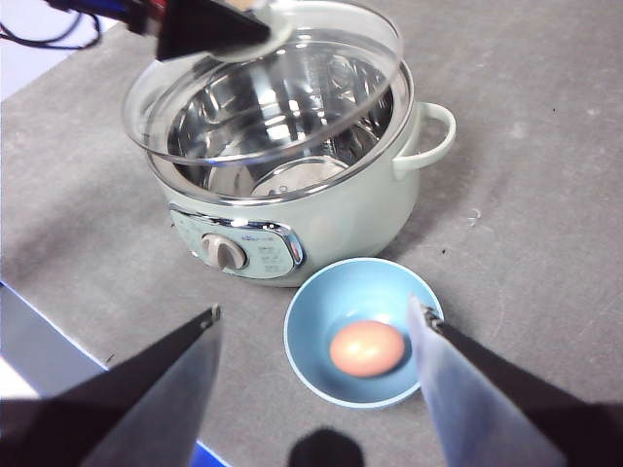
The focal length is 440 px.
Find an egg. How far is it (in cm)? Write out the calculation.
Pixel: (368, 348)
Edge pixels: (329, 348), (404, 348)
Span in the image = 404 − 329 = 75 px
Real span ≈ 5.9 cm
Distance from the camera = focal length × real span ÷ span in the image = 440 × 5.9 ÷ 75 = 34.6 cm
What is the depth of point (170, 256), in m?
0.473
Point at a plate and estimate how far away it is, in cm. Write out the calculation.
Pixel: (321, 303)
Edge pixels: (335, 402), (382, 260)
Span in the image = √((382 − 335)² + (402 − 260)²) = 150 px
Real span ≈ 11.8 cm
Distance from the camera = focal length × real span ÷ span in the image = 440 × 11.8 ÷ 150 = 34.6 cm
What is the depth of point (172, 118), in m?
0.400
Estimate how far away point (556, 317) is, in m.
0.366
